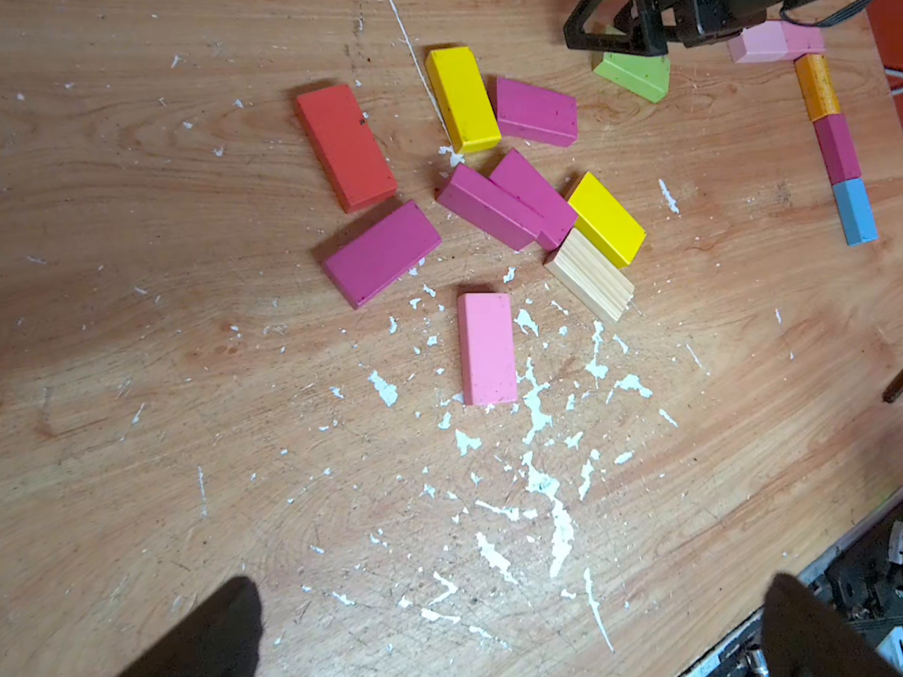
tool-frame planar fingertip move to the red block located at x=346, y=147: left: 3.4 in and up: 1.7 in
tool-frame planar fingertip move to the yellow block located at x=455, y=78: left: 1.3 in and up: 2.8 in
the magenta block located at x=386, y=252 lateral position vs fingertips: left: 2.6 in
end effector to the magenta block located at x=386, y=252 axial: 7.6 in
